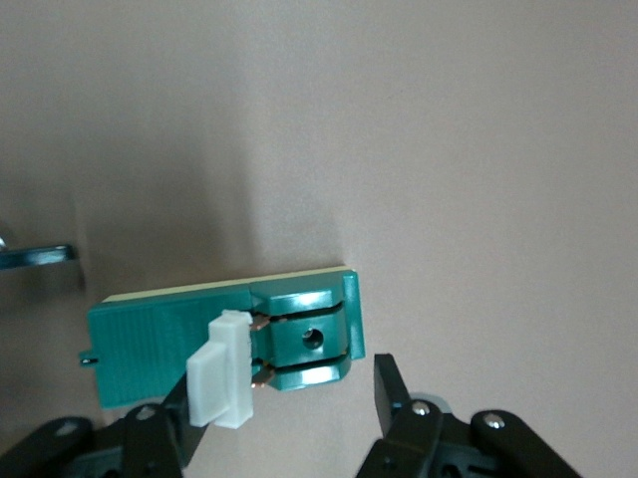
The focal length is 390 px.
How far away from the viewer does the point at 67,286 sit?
0.180 metres

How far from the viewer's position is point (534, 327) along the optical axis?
237 mm

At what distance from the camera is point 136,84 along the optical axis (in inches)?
7.23

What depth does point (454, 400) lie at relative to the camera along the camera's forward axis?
0.227 m

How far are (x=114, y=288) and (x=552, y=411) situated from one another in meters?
0.267

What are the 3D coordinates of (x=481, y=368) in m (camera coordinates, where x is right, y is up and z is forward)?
(0.096, -0.077, 0.230)

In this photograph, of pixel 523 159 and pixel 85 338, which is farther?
pixel 523 159

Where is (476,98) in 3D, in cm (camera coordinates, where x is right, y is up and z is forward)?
(9.0, 8.3, 22.3)

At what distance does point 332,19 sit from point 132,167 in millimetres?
129

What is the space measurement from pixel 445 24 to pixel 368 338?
0.182 m

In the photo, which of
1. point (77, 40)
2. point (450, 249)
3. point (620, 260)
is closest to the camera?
point (77, 40)

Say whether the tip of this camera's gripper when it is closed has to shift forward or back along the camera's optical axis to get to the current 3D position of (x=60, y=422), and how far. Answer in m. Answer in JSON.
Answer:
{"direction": "back", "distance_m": 0.060}

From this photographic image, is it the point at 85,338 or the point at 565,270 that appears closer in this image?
the point at 85,338

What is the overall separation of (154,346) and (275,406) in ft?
0.251

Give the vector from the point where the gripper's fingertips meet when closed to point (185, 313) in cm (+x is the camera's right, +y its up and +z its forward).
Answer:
(-4.7, 2.9, 0.0)

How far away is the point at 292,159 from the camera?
0.201 meters

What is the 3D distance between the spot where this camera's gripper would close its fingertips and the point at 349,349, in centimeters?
2.8

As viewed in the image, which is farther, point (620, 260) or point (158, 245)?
point (620, 260)

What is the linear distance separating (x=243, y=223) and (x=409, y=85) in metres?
0.119

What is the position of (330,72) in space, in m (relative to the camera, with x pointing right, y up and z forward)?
(0.005, 0.089, 0.204)

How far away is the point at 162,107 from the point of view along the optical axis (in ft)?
0.612

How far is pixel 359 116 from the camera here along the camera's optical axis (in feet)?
0.683

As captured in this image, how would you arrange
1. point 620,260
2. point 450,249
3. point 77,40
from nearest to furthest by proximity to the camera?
point 77,40 → point 450,249 → point 620,260

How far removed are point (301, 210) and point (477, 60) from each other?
0.445ft

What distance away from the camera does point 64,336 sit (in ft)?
0.592

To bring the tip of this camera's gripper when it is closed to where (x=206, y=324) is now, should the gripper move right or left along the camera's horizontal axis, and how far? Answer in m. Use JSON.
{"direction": "left", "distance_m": 0.038}

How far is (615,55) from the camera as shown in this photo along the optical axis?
0.242 metres
